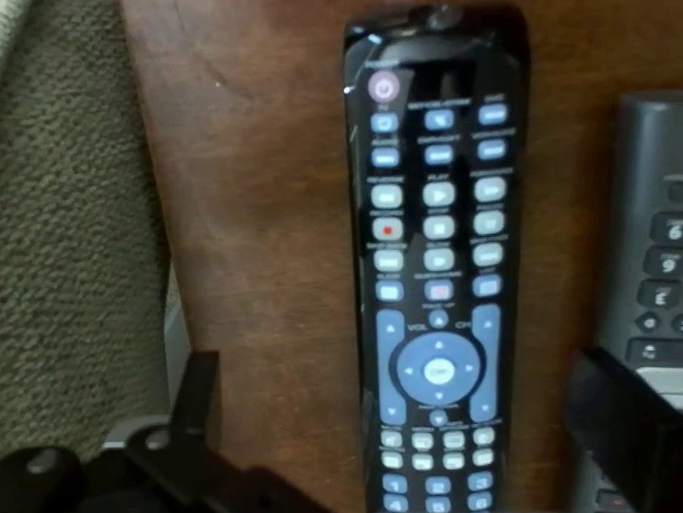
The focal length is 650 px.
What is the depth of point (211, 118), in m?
0.205
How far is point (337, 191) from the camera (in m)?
0.212
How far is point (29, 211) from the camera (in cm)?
16.3
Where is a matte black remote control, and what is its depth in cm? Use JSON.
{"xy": [435, 61], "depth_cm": 16.9}
